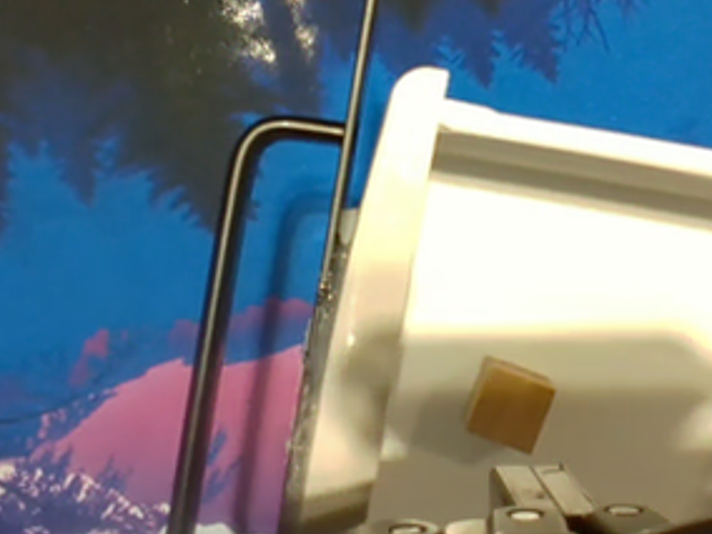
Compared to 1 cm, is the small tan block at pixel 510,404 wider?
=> yes
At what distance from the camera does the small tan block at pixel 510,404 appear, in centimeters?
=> roughly 31.4 cm
